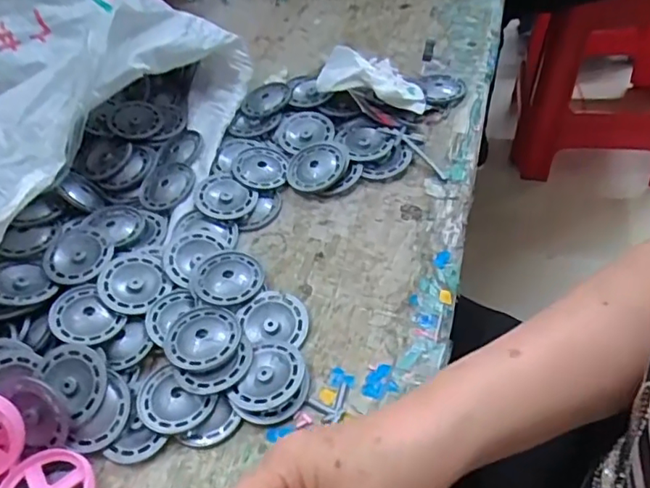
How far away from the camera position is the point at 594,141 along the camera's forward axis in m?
1.254

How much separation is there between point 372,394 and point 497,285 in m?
1.053

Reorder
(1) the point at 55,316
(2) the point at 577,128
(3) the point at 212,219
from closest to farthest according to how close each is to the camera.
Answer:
(1) the point at 55,316 < (3) the point at 212,219 < (2) the point at 577,128

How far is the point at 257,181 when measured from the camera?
537 millimetres

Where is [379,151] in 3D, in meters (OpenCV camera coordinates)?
(0.053, -0.089, 0.540)

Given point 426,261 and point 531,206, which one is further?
point 531,206

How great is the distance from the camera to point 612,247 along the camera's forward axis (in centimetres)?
130.6

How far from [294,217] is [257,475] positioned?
0.951ft

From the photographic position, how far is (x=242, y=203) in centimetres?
52.1

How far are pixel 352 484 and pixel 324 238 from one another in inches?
10.71

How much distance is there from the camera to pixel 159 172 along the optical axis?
1.820 feet

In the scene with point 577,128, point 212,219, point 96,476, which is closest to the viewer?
point 96,476

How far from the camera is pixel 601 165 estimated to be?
1.277 meters

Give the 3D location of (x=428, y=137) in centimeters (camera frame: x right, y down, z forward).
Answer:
(10.2, -10.5, 55.2)

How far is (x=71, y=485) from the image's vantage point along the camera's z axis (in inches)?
14.46

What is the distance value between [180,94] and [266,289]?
0.976 feet

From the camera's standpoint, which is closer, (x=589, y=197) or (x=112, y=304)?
(x=112, y=304)

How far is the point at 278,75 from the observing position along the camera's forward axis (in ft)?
2.117

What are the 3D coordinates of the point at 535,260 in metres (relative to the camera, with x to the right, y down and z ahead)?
(0.506, 0.039, 1.344)

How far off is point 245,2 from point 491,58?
372 millimetres

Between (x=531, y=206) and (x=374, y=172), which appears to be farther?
(x=531, y=206)

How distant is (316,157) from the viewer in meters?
0.538

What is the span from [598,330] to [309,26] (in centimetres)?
57.2
